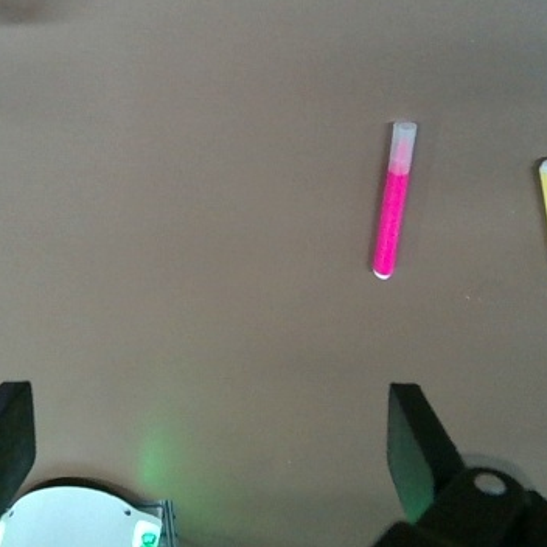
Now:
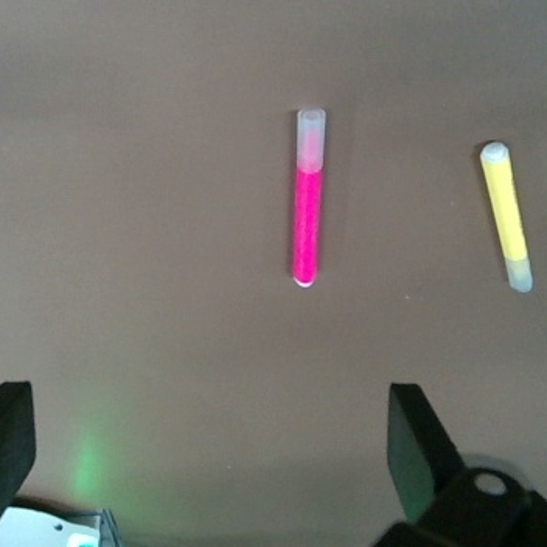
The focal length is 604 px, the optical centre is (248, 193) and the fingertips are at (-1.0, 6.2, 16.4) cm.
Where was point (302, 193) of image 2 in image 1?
[390, 194]
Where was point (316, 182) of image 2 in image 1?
[402, 185]
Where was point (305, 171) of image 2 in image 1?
[395, 174]
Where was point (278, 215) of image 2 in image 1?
[367, 213]
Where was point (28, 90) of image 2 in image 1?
[182, 94]
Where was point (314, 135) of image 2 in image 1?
[405, 144]
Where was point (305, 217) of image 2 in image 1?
[390, 215]
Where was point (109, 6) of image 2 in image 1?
[257, 29]
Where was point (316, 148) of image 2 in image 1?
[406, 154]
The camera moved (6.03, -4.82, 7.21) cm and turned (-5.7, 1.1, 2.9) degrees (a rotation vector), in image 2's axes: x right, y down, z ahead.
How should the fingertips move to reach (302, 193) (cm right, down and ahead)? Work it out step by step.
Same point in image 1: (390, 194)
Lens distortion: small
Corrected for the turn = (390, 194) rotated by (5.7, -1.1, -2.9) degrees = (377, 127)
Shift in x = 377 − 302 = 75 px
Pixels from centre = 377 − 248 = 129 px
Depth = (focal length × move right − pixels from centre × move ahead) ÷ shift = (604 × 6.03 − 129 × 7.21) ÷ 75 = (3642.12 − 930.09) ÷ 75 = 2712.03 ÷ 75 = 36.2 cm
Right of the camera = (x − centre x) × depth ÷ focal length = (302 − 248) × 36.2 ÷ 604 = 3.2 cm
Down from the camera = (y − centre y) × depth ÷ focal length = (193 − 193) × 36.2 ÷ 604 = 0.0 cm
From the fingertips = (right, down, depth) − fingertips = (3.2, 0.0, 36.2) − (-1.0, 6.2, 16.4) = (4.2, -6.2, 19.8) cm
Would closing now pinch that exact spot? no
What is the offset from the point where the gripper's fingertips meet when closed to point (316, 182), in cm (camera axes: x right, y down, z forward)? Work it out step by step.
Same point in image 1: (402, 185)
Lens distortion: small
Corrected for the turn = (402, 185) rotated by (5.7, -1.1, -2.9) degrees = (389, 117)
Shift in x = 389 − 316 = 73 px
Pixels from centre = 389 − 248 = 141 px
Depth = (focal length × move right − pixels from centre × move ahead) ÷ shift = (604 × 6.03 − 141 × 7.21) ÷ 73 = (3642.12 − 1016.61) ÷ 73 = 2625.51 ÷ 73 = 36.0 cm
Right of the camera = (x − centre x) × depth ÷ focal length = (316 − 248) × 36.0 ÷ 604 = 4.1 cm
Down from the camera = (y − centre y) × depth ÷ focal length = (182 − 193) × 36.0 ÷ 604 = -0.7 cm
From the fingertips = (right, down, depth) − fingertips = (4.1, -0.7, 36.0) − (-1.0, 6.2, 16.4) = (5.1, -6.9, 19.6) cm
Would closing now pinch that exact spot? no
